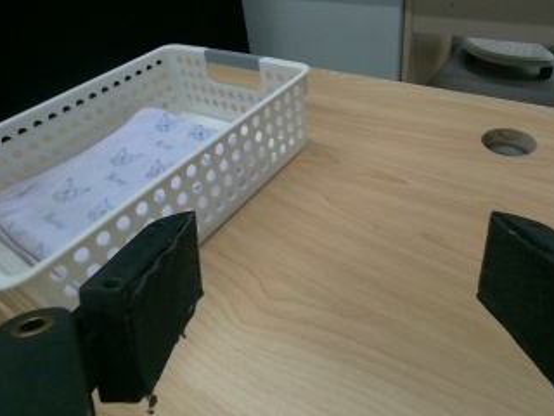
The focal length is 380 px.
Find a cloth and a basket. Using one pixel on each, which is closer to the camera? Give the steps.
Cloth: pixel (54, 203), depth ≈ 32.3 cm
Basket: pixel (167, 82), depth ≈ 45.3 cm
Compare the depths: 32.3 < 45.3
Closer: cloth
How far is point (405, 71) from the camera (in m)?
1.451
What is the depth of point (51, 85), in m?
0.978
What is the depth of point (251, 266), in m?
0.287
